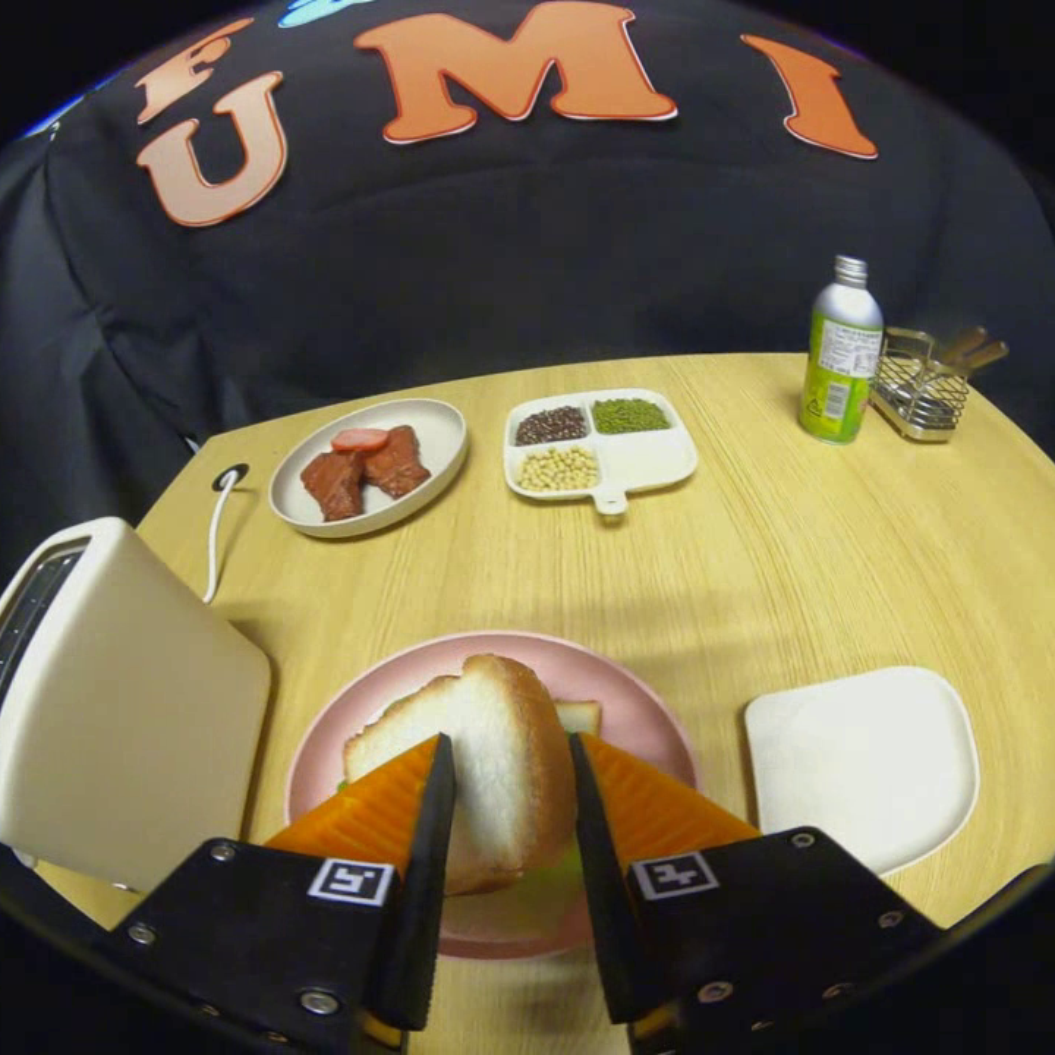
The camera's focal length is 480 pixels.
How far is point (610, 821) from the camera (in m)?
0.089
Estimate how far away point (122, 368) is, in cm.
61.3
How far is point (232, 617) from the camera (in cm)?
33.9
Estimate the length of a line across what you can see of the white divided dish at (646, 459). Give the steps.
Real span ≈ 16.7 cm
Opposite edges: (504, 452), (696, 452)
Span in pixels = 696 − 504 = 192 px
